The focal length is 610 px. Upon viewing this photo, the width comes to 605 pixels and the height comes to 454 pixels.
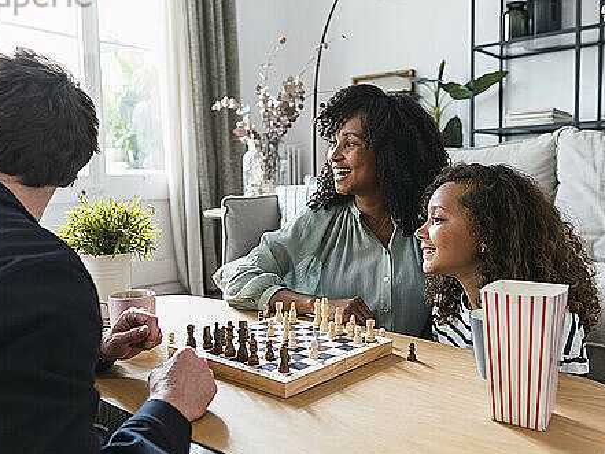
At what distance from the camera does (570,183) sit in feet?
7.57

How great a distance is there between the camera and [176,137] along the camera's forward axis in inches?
153

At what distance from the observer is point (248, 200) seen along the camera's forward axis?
2.52 metres

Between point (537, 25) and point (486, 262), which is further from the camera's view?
point (537, 25)

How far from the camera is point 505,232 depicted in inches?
45.4

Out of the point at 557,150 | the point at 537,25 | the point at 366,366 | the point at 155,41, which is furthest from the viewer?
the point at 155,41

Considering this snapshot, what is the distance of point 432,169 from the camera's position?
1579 millimetres

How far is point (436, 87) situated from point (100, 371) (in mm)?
3074

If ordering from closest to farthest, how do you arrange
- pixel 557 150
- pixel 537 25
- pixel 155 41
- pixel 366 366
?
pixel 366 366 → pixel 557 150 → pixel 537 25 → pixel 155 41

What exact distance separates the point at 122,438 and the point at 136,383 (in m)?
0.31

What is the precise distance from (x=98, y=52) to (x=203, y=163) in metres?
0.90

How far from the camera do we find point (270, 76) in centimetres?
456

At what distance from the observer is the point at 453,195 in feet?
3.91

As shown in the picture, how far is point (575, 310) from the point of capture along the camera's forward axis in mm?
1138

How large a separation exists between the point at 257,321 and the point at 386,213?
1.48 feet

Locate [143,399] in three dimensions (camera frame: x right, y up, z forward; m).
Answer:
(-0.24, -0.26, 0.93)

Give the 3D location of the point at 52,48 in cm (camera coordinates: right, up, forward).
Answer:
(-139, 99, 340)

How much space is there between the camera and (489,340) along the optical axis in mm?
805

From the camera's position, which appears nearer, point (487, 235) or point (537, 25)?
point (487, 235)

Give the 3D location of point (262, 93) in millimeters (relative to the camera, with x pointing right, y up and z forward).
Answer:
(-210, 701, 3220)

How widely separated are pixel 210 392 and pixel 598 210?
183 centimetres

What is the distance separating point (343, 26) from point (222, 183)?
4.54 ft

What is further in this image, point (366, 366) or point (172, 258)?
point (172, 258)
